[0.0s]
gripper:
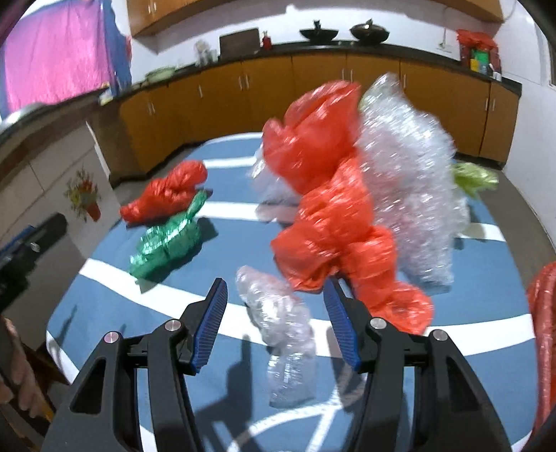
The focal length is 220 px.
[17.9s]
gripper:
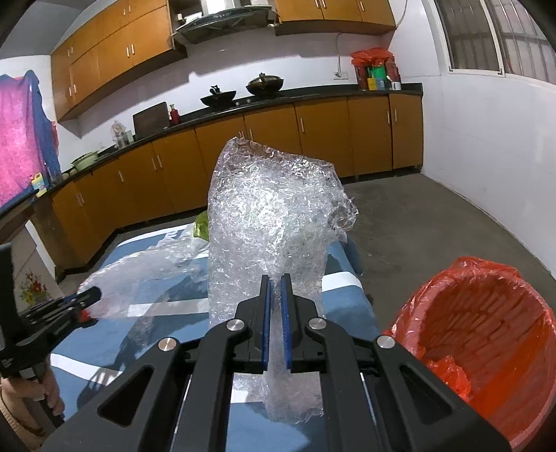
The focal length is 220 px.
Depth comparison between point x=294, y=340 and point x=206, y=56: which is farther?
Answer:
point x=206, y=56
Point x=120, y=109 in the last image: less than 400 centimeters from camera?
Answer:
Yes
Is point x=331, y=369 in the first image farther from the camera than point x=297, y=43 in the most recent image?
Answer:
No
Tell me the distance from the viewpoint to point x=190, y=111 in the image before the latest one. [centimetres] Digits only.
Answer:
164
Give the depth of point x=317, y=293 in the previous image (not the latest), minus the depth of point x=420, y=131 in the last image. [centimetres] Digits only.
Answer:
-137
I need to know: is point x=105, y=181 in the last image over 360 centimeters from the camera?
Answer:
No
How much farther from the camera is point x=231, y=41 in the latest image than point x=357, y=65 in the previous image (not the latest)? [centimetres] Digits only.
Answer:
39
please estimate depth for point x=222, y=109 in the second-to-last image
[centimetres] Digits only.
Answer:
158
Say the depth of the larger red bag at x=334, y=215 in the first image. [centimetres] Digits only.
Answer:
15
